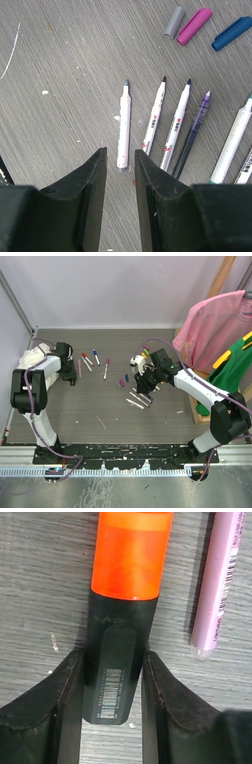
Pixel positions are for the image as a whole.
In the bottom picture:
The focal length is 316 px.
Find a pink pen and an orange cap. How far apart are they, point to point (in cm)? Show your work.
Pink pen: pixel (228, 547), depth: about 11.8 cm
Orange cap: pixel (130, 550), depth: about 10.9 cm
Difference across the image: about 3.7 cm
Depth difference = 11.8 - 10.9 = 0.9 cm
Straight-line distance = sqrt(difference across the image^2 + depth difference^2) = sqrt(3.7^2 + 0.9^2) = 3.8 cm
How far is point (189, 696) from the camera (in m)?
0.090
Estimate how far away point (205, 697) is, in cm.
16.8
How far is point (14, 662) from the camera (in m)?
0.150
